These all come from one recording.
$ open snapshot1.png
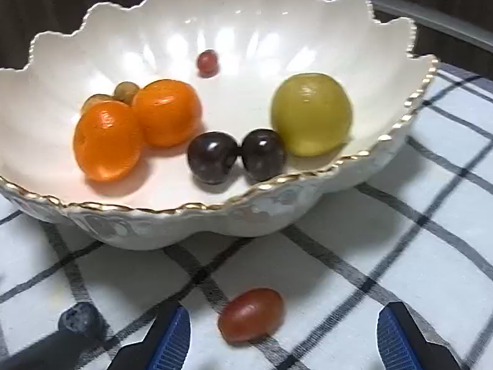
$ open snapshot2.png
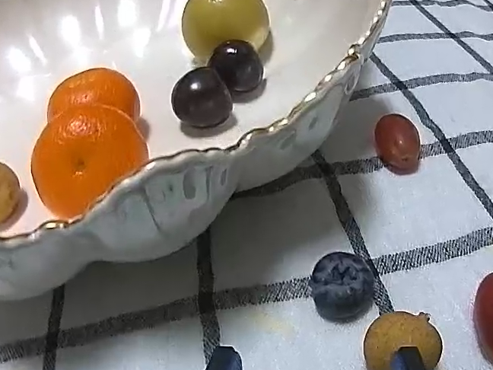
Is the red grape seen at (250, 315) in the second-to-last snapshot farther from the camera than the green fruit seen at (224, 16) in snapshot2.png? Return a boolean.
false
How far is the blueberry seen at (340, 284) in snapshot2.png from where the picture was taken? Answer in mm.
148
